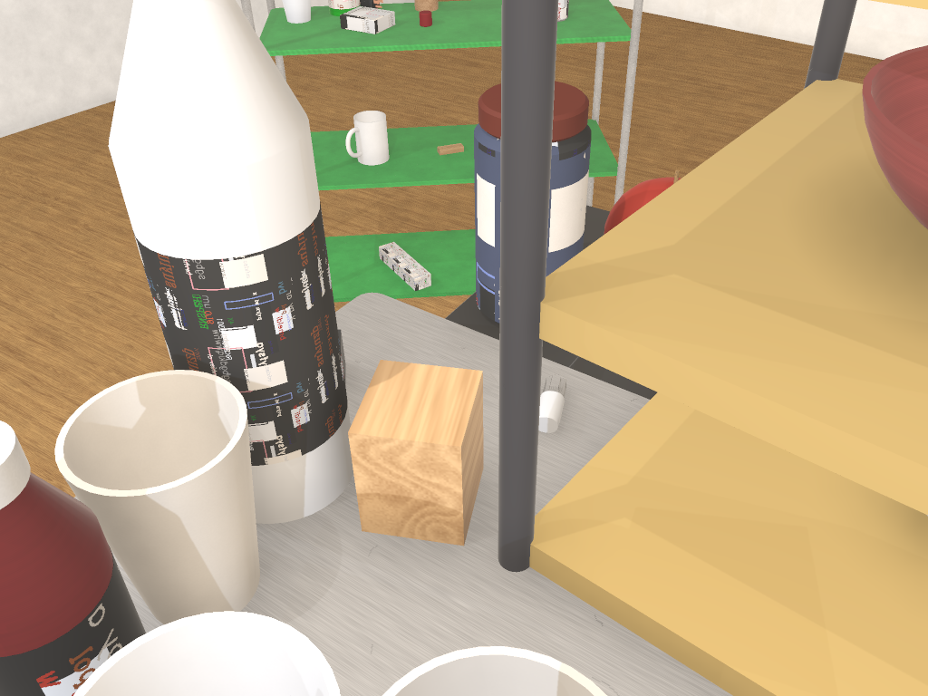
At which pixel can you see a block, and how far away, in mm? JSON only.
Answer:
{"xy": [419, 451], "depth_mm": 365}

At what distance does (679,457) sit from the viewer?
419 millimetres

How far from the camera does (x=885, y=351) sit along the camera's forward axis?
0.271 metres

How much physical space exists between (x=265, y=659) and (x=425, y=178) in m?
1.648

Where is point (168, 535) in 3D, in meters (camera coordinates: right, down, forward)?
(-0.111, 0.070, 0.315)

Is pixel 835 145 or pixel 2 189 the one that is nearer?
pixel 835 145

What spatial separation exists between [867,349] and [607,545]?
15.1 centimetres

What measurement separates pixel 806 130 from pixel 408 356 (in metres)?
0.252

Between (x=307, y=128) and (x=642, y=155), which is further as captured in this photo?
(x=642, y=155)

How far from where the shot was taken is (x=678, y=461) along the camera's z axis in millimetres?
416

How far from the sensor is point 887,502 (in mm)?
392

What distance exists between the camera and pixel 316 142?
201.2 cm

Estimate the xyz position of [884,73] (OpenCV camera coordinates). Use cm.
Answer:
(16.6, -10.8, 33.2)

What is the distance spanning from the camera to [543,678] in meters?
0.262

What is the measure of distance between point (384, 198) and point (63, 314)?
916 mm

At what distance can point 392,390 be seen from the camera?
0.388 meters

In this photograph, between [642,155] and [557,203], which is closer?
[557,203]

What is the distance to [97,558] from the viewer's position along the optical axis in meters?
0.267
